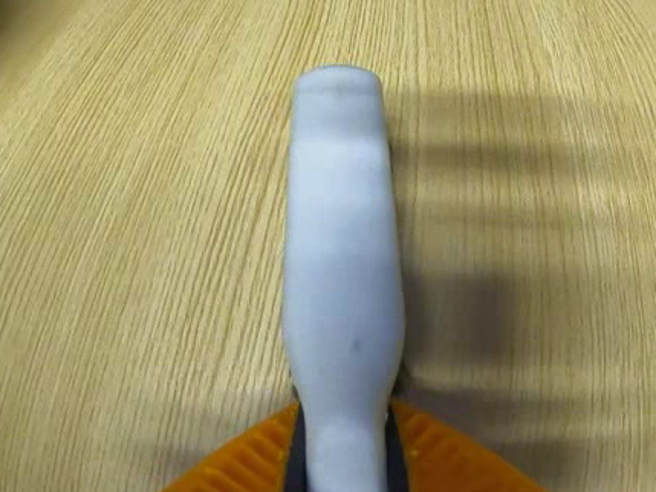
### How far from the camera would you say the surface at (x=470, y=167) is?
184 millimeters

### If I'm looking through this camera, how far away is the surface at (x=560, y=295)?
159 millimeters

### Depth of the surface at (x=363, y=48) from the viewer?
213 millimeters

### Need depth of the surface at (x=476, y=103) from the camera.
196 millimeters

